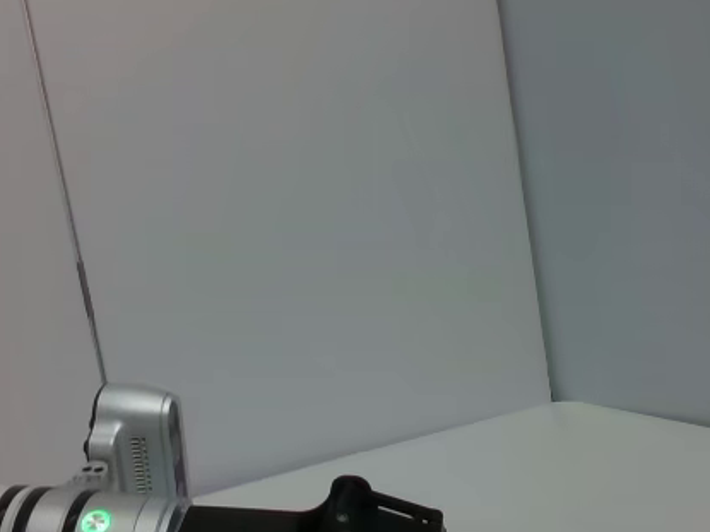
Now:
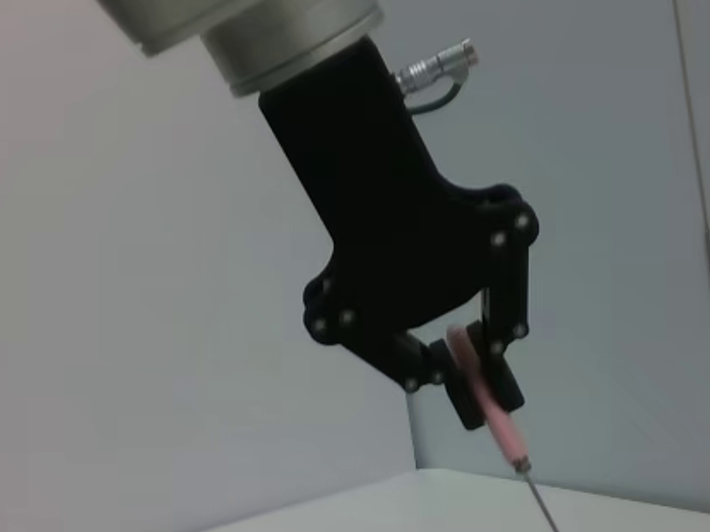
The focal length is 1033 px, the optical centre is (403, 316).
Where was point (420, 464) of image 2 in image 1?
[555, 396]
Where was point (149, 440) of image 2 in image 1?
[280, 370]
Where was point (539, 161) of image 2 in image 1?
[689, 72]
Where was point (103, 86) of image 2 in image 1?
[228, 7]
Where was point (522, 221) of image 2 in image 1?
moved
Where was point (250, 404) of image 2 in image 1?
[380, 334]
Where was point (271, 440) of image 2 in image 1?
[401, 371]
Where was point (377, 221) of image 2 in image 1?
moved
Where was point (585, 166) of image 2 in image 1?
out of view
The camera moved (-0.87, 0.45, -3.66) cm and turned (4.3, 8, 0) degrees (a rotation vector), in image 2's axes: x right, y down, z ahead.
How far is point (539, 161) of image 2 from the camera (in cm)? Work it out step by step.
Match in image 1: (689, 72)
Lens distortion: small
Corrected for the turn = (689, 72) rotated by (-4.3, -8, 0) degrees = (536, 158)
Disparity in x = 536 - 539 = -3 px, too small to triangulate
Estimated depth: about 83.5 cm
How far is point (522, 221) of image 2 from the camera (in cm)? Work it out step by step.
Match in image 1: it moved, so can't triangulate
Estimated depth: about 35.5 cm
